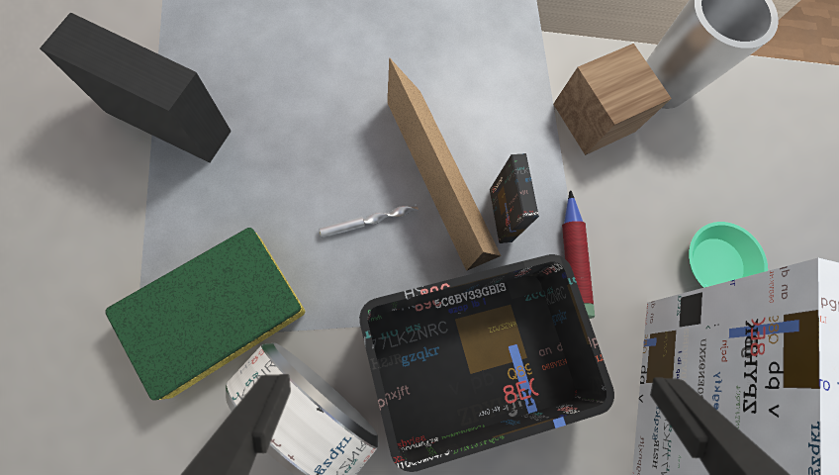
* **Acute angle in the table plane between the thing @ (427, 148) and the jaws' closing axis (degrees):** 65°
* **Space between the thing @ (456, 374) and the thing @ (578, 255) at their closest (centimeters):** 0.7 cm
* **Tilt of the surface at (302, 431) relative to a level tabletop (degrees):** 9°
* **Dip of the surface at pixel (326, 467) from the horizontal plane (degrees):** 38°
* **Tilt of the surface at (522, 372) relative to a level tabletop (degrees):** 0°
